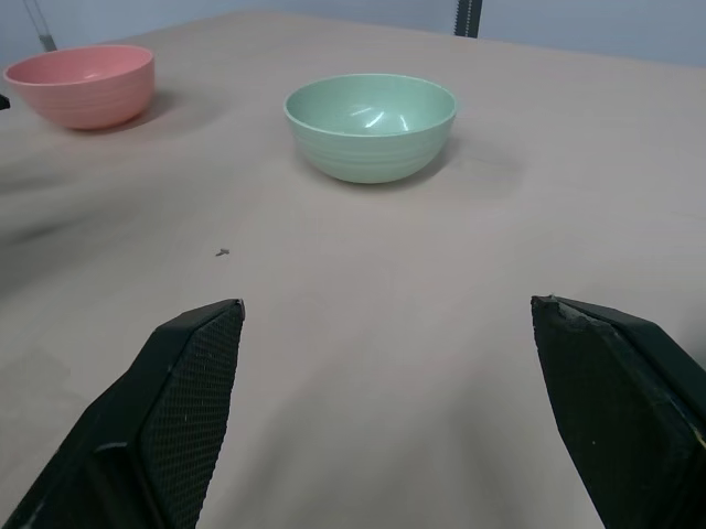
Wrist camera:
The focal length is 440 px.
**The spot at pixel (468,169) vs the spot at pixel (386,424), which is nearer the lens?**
the spot at pixel (386,424)

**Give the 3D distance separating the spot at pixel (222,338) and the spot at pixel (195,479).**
about 0.027 m

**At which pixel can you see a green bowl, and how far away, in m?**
(371,123), 0.378 m

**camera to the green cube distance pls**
no green cube visible

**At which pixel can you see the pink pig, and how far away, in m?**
no pink pig visible

